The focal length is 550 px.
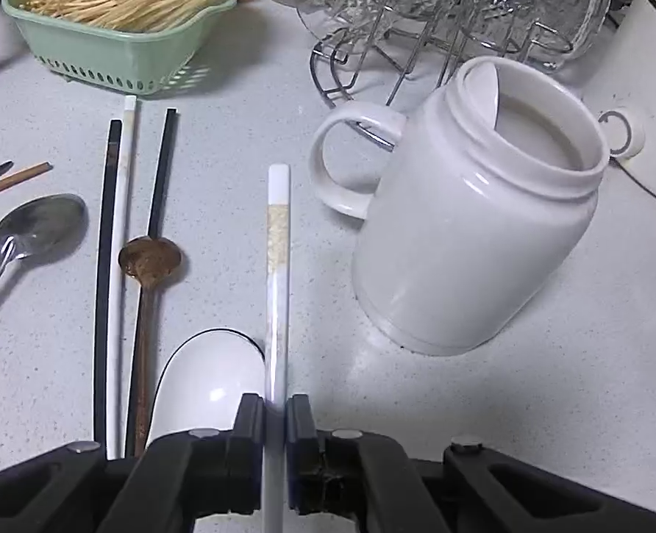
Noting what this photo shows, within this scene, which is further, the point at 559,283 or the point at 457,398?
the point at 559,283

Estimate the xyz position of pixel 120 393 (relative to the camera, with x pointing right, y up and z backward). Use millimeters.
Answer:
(-86, -53, -217)

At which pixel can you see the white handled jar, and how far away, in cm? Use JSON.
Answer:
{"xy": [475, 229], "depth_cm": 19.5}

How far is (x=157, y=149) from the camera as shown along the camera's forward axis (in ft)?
0.994

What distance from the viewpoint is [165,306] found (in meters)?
0.248

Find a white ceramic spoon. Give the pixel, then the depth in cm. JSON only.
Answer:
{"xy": [202, 376], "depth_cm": 21.2}

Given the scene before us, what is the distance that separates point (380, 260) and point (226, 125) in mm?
145

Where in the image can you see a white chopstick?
(278, 288)

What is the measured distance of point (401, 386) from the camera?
250 mm

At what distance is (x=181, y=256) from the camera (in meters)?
0.260

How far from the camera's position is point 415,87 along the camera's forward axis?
393mm

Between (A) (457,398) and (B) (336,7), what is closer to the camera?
(A) (457,398)

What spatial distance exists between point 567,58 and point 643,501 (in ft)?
1.119

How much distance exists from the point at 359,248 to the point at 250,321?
6.3 cm

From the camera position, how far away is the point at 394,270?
236mm

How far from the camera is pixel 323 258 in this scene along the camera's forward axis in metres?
0.284

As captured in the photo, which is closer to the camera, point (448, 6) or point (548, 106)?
point (548, 106)

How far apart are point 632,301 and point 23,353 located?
1.146 ft

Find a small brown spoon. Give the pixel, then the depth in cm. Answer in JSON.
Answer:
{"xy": [148, 266], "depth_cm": 25.0}

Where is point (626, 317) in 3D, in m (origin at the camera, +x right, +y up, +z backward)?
(0.188, -0.030, -0.311)

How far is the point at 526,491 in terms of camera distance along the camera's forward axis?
3.08 inches
